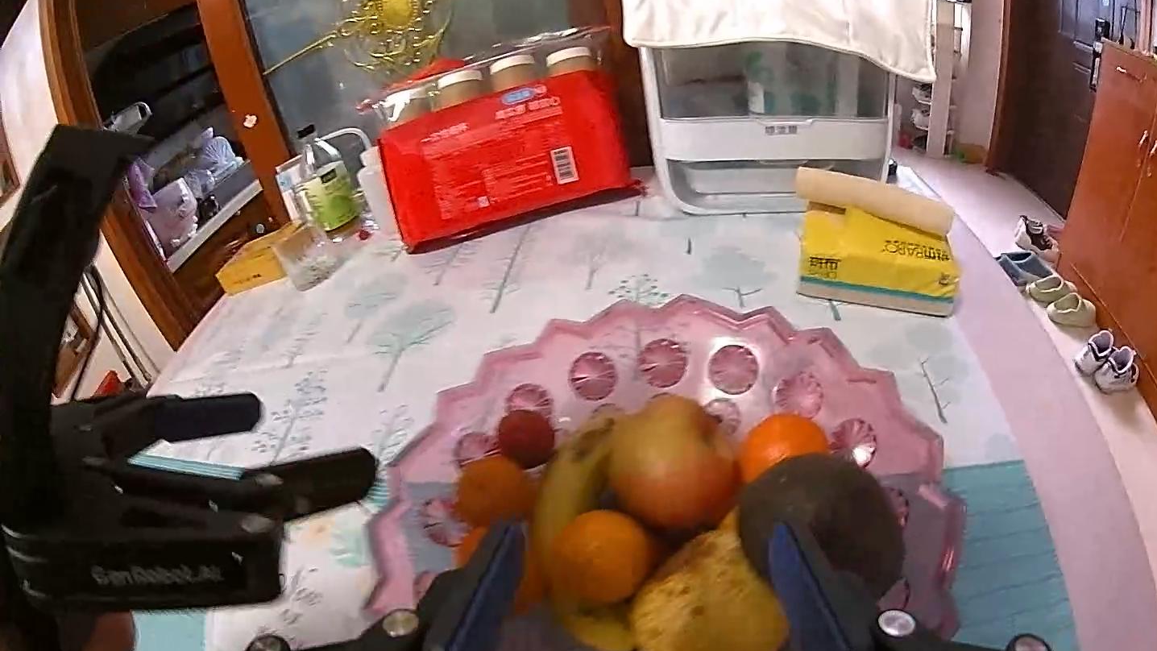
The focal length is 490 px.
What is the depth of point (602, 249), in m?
0.487
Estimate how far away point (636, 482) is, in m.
0.232
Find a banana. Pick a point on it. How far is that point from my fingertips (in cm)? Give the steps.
Where the fingertips would meet: pixel (650, 532), depth ~ 12.9 cm
Banana: pixel (570, 487), depth ~ 24.9 cm
Forward = object depth - fingertip depth = 24.9 - 12.9 = 12.0 cm
Right of the fingertips ~ -4.0 cm
Down from the fingertips ~ 1.1 cm
Straight-line distance = sqrt(forward**2 + right**2 + down**2) = sqrt(12.0**2 + (-4.0)**2 + 1.1**2) = 12.7 cm
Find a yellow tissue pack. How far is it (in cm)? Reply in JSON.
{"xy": [861, 258], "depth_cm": 35.1}
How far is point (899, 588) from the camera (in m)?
0.181
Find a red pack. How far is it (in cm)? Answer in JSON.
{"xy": [499, 156], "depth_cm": 49.6}
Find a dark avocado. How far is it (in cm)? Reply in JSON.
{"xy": [821, 491], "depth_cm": 15.9}
